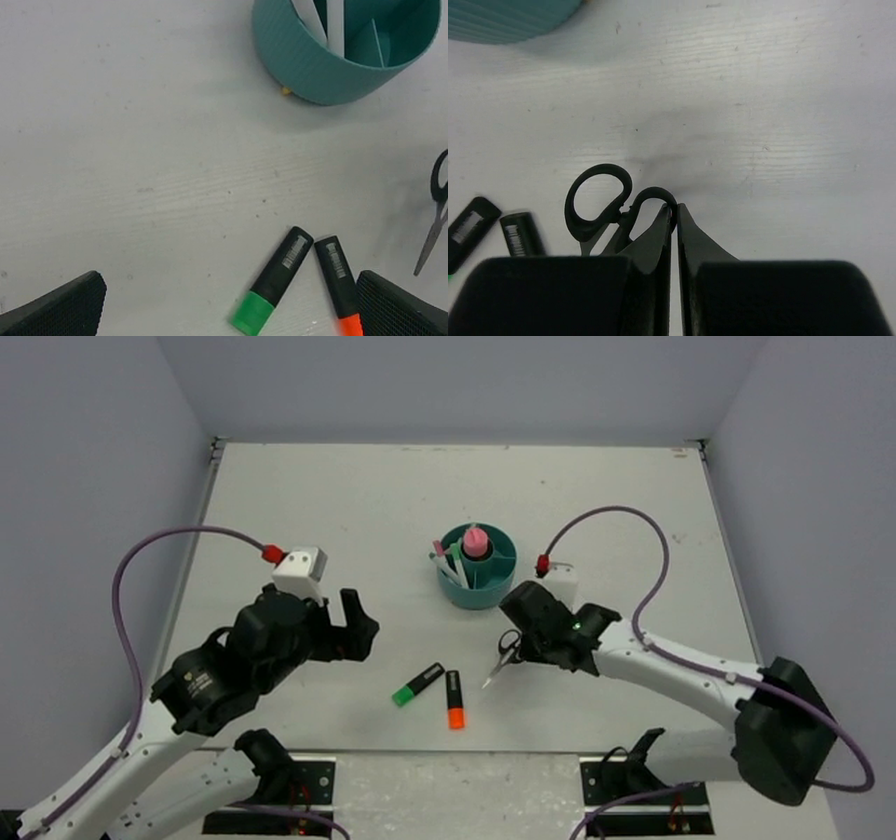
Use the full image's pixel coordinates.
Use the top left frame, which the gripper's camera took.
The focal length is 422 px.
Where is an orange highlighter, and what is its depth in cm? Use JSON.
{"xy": [339, 305], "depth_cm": 38.0}
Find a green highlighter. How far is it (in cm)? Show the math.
Pixel: (272, 285)
Edges: (241, 330), (304, 232)
Apparent size = √((304 - 241)² + (330 - 232)²) = 117 px
Physical size ≈ 10.4 cm
Distance = focal length × physical size / apparent size = 422 × 10.4 / 117 = 37.5 cm
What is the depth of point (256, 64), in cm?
40.0
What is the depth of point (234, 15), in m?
0.401
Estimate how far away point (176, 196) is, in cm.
36.1
